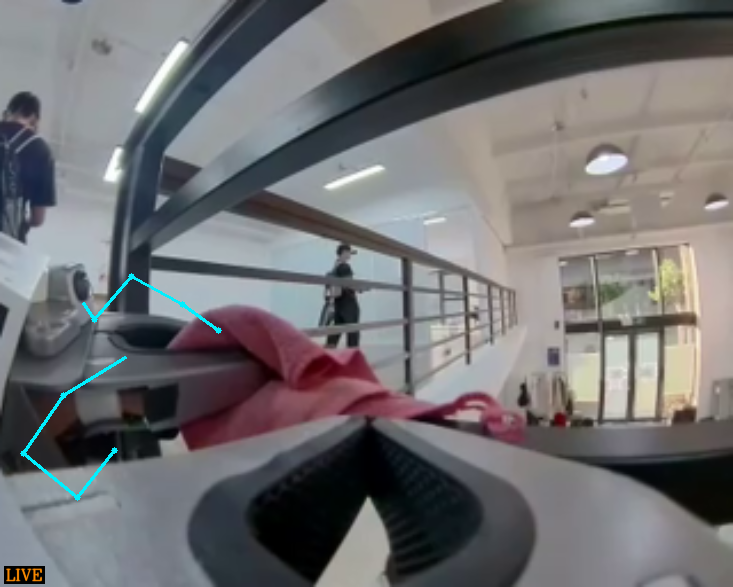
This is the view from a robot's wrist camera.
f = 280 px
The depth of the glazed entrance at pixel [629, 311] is 5.14 m.
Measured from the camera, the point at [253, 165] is 0.18 m away.
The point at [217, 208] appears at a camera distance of 0.24 m.
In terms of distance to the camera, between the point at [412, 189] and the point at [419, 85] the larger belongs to the point at [412, 189].
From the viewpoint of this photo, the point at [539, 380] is 5.78 m away.
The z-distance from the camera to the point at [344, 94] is 0.13 m.
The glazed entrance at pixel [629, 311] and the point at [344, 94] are 7.90 m apart.
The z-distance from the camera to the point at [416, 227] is 4.95 m.
